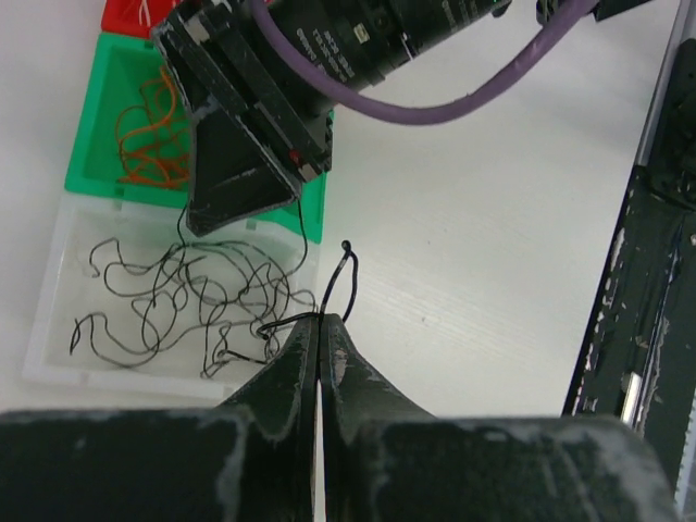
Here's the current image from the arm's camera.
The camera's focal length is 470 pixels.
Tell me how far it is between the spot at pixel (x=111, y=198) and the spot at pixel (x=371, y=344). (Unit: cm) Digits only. 23
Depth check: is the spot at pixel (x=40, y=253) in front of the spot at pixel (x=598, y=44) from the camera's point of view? yes
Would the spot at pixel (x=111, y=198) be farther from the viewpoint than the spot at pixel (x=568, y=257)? no
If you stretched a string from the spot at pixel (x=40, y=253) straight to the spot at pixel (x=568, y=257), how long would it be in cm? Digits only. 46
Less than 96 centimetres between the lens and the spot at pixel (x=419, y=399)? yes
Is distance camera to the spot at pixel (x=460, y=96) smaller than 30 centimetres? no
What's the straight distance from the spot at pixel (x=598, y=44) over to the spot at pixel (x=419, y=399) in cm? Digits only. 43
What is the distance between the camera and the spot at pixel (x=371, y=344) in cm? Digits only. 40
